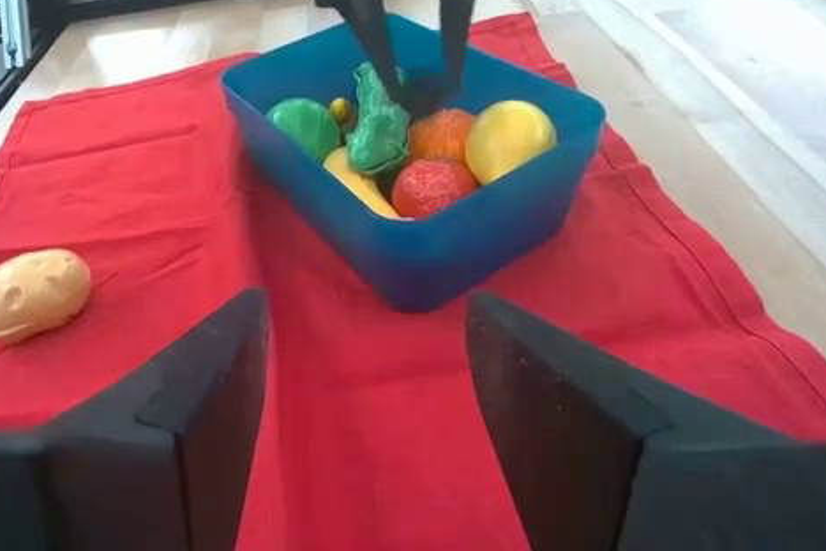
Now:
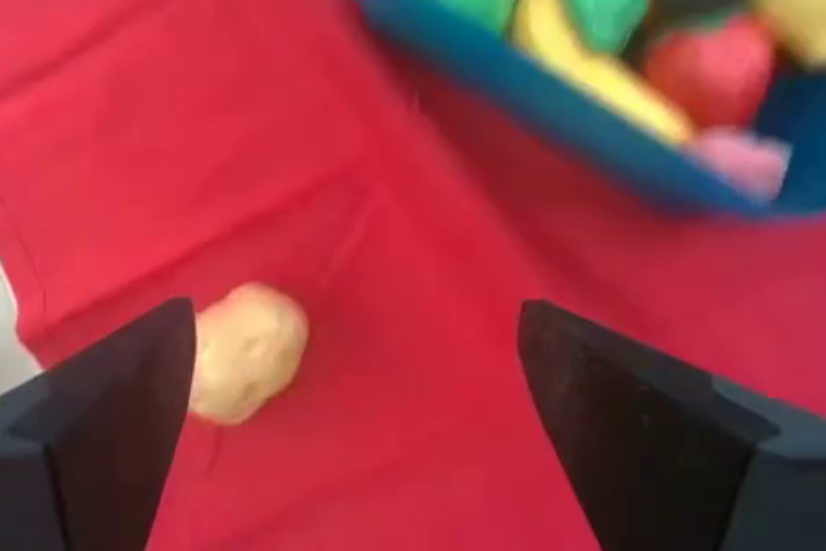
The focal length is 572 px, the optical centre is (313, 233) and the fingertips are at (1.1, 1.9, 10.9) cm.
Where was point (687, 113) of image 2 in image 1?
[397, 213]
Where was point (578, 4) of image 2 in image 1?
[352, 144]
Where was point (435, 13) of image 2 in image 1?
[275, 138]
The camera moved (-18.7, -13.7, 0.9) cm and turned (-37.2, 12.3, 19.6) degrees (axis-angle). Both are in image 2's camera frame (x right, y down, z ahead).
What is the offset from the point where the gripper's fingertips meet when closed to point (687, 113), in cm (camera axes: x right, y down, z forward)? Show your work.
In image 1: (397, 213)
Lens distortion: small
Without the rotation = (397, 213) rotated by (37.2, -12.3, -19.6) degrees = (184, -239)
Shift in x = 184 - 687 = -503 px
Pixels from centre = 184 - 313 = -129 px
Depth = (focal length · move right - pixels from centre · move ahead) / shift = (572 · (-18.7) - (-129) · 0.9) / (-503) = (-10696.4 - (-116.1)) / (-503) = -10580.3 / (-503) = 21.0 cm
Right of the camera ≈ 13.9 cm
Down from the camera ≈ -4.5 cm
Offset = (right, down, depth) - fingertips = (13.9, -4.5, 21.0) - (1.1, 1.9, 10.9) = (12.8, -6.4, 10.1) cm
Is that point where the fingertips would close? no
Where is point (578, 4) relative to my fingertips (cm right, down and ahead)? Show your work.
In image 1: (352, 144)
Lens distortion: small
Without the rotation = (352, 144) rotated by (37.2, -12.3, -19.6) degrees = (84, -345)
Shift in x = 84 - 578 = -494 px
Pixels from centre = 84 - 313 = -229 px
Depth = (focal length · move right - pixels from centre · move ahead) / shift = (572 · (-18.7) - (-229) · 0.9) / (-494) = (-10696.4 - (-206.1)) / (-494) = -10490.3 / (-494) = 21.2 cm
Right of the camera = (x - centre x) · depth / focal length = (578 - 313) · 21.2 / 572 = 9.8 cm
Down from the camera = (y - centre y) · depth / focal length = (4 - 233) · 21.2 / 572 = -8.5 cm
Offset = (right, down, depth) - fingertips = (9.8, -8.5, 21.2) - (1.1, 1.9, 10.9) = (8.7, -10.4, 10.3) cm
Is that point where the fingertips would close? no
